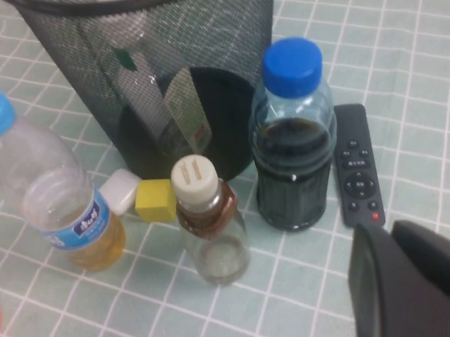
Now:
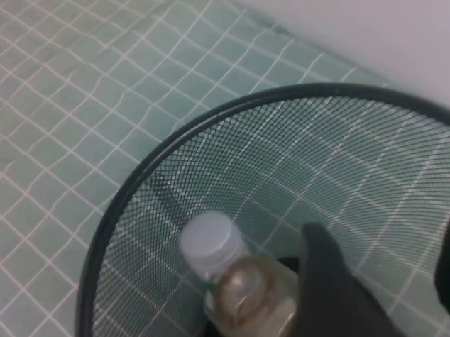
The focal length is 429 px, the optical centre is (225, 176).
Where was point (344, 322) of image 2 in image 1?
on the gripper
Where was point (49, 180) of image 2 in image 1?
out of view
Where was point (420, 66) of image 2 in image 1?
out of view
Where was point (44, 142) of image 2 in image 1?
out of view
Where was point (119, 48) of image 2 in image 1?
out of view
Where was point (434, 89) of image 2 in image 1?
out of view
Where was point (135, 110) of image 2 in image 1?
out of view
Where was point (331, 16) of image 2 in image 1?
out of view
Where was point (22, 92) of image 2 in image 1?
out of view
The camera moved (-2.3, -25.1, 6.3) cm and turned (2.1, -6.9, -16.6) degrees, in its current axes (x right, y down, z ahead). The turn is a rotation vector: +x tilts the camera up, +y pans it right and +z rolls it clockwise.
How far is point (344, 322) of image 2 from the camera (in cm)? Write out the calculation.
Match in image 1: it moves with the camera, so can't triangulate
Estimated depth ≈ 7.2 cm
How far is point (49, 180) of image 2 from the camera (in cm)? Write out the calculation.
Match in image 1: out of view, so can't triangulate
Estimated depth ≈ 55.6 cm
